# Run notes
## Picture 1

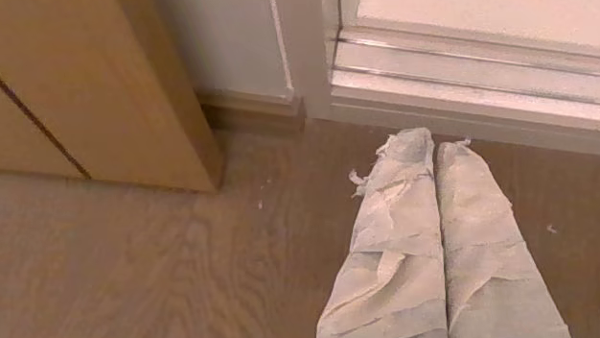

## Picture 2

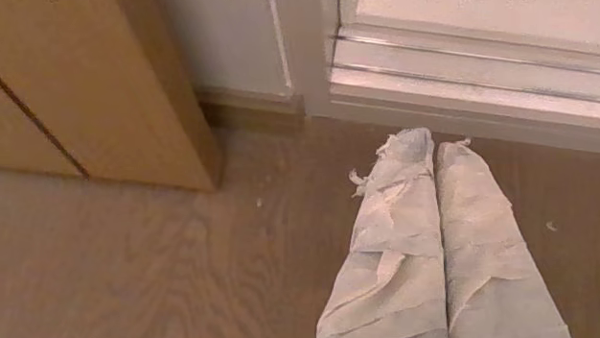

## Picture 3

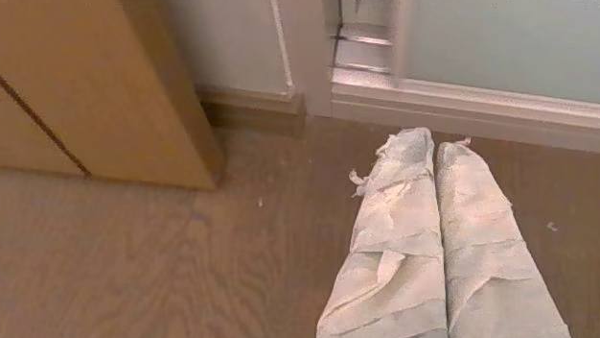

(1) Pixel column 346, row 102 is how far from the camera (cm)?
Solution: 77.6 cm.
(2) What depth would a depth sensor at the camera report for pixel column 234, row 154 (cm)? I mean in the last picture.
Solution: 80.1 cm.
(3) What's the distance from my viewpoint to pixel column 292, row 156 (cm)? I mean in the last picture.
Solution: 79.2 cm.
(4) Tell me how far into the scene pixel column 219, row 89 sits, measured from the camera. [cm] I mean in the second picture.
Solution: 76.4 cm.
